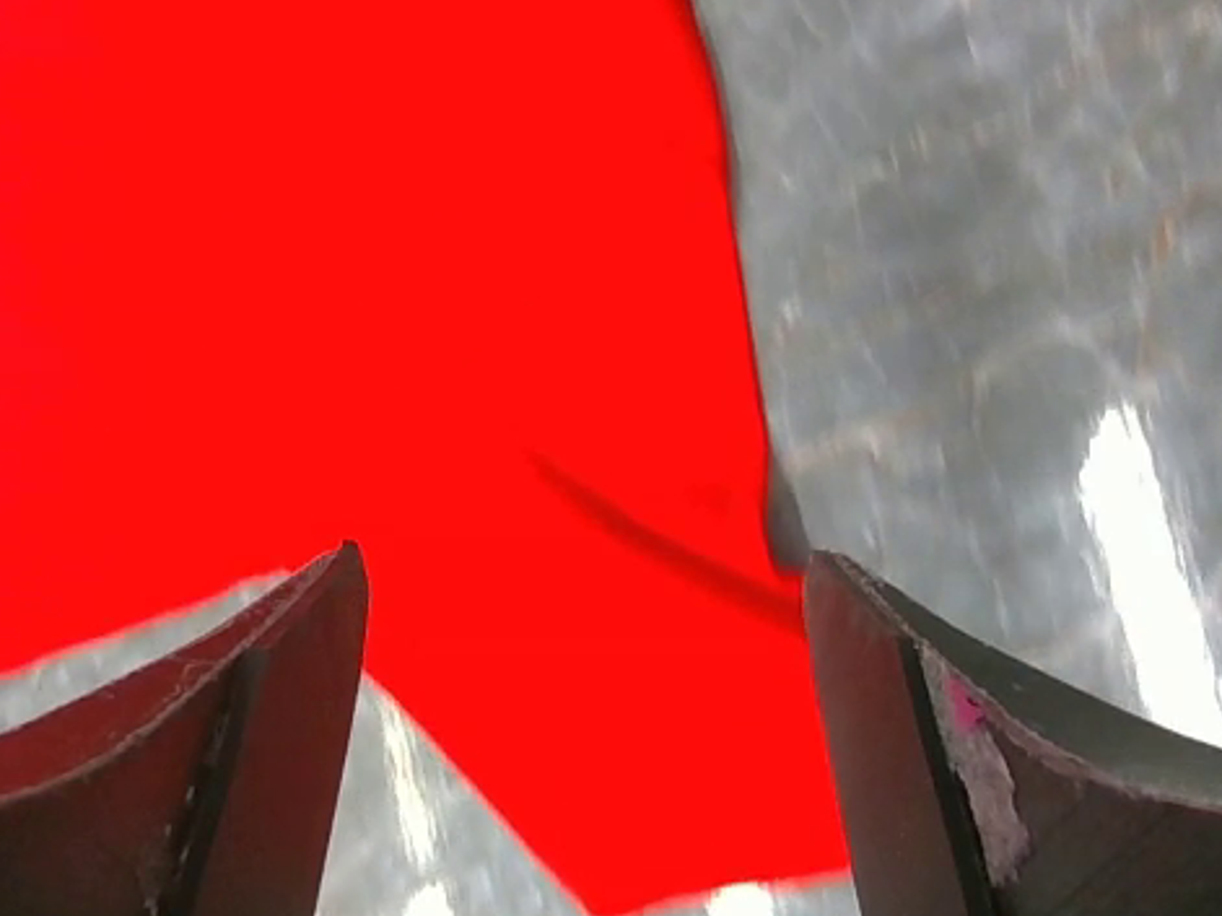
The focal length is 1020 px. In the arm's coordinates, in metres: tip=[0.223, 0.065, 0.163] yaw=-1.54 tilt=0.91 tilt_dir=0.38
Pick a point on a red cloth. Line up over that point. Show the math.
Red cloth: at (252, 208)
Going straight down, the gripper lands at: (798, 491)
Error right in the image ≈ -0.185 m
Error up in the image ≈ 0.093 m
Image right, in the arm's axes = (cos(yaw), sin(yaw)) = (cos(-1.54), sin(-1.54)) = (0.031, -1.000)
Image up, in the arm's axes = (-sin(yaw), cos(yaw)) = (1.000, 0.031)
Move = error right * image right + error up * image up = -0.185 * (0.031, -1.000) + 0.093 * (1.000, 0.031) = (0.087, 0.188) m
Goal = tip + move = (0.223, 0.065) + (0.087, 0.188) = (0.310, 0.253) m
Distance to move = sqrt(0.087^2 + 0.188^2) = 0.207 m
Lined up to begin with (within 0.02 m)? 0.207 >= 0.02, so no
